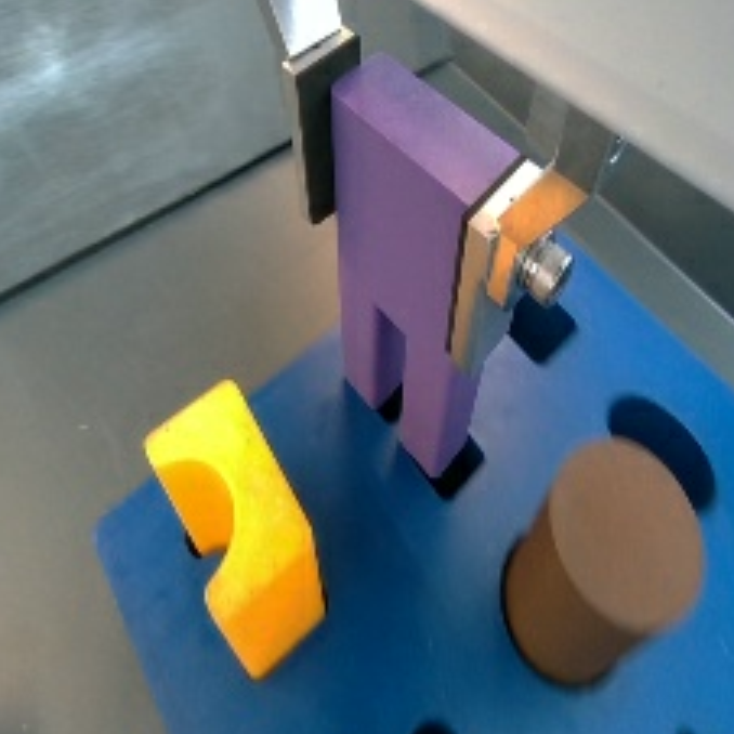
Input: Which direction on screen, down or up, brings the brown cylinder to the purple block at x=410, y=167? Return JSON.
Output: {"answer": "up"}
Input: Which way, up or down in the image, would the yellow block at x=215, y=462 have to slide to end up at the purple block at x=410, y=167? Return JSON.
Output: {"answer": "up"}
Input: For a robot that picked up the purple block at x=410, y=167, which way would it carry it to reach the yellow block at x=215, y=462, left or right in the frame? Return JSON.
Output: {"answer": "left"}
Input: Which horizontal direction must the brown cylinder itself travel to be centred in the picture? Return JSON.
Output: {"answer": "left"}
